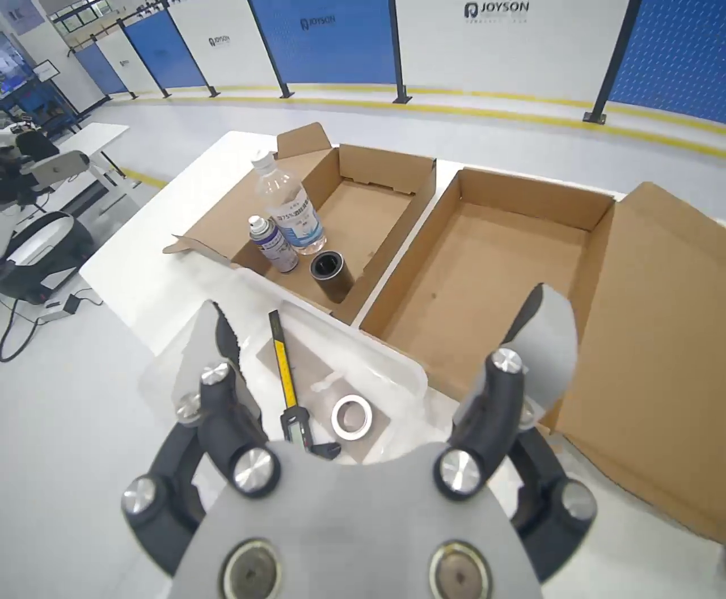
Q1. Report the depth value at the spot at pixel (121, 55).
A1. About 153.0 inches

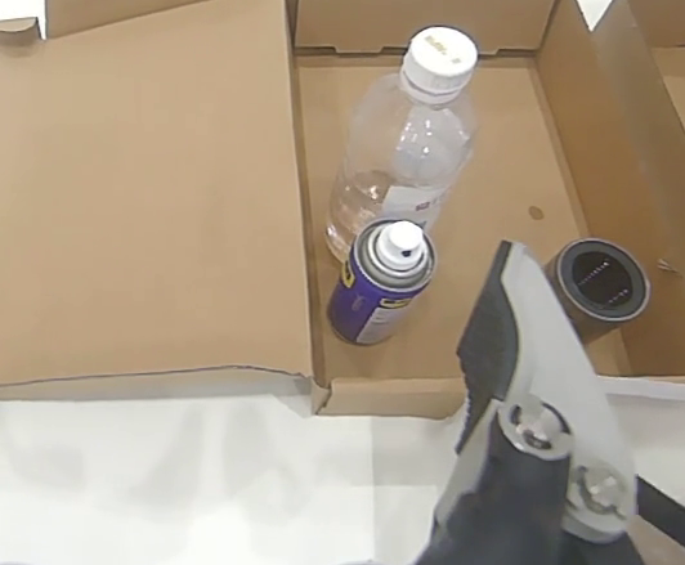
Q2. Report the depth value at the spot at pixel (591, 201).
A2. About 18.8 inches

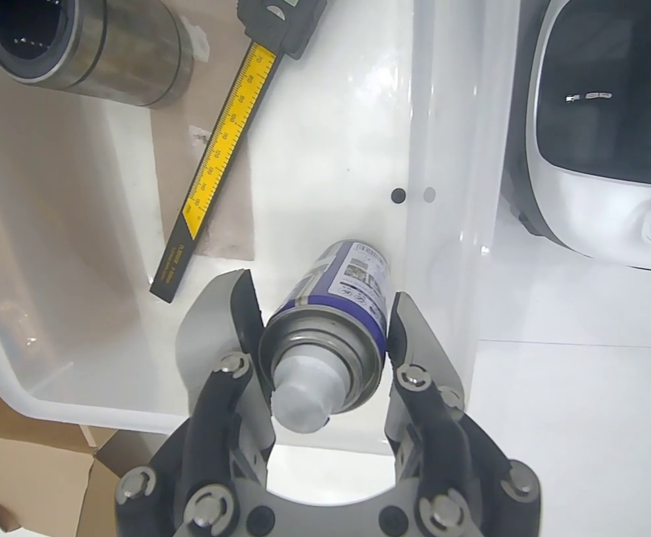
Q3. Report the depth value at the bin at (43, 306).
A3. About 6.1 inches

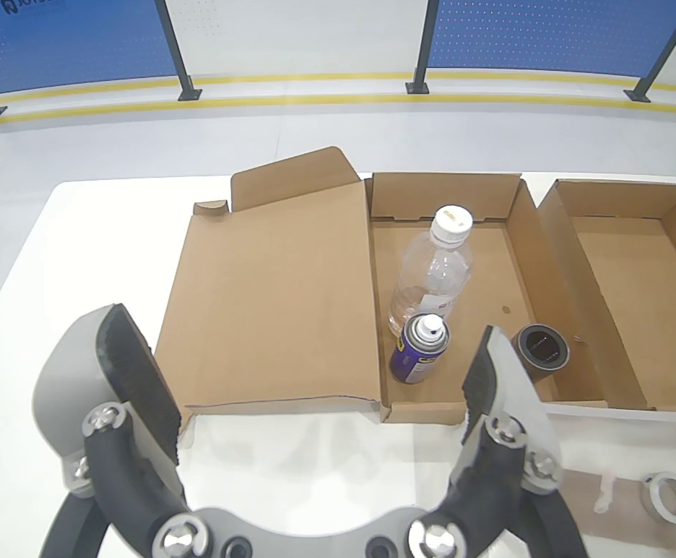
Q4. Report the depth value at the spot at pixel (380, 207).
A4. About 20.2 inches

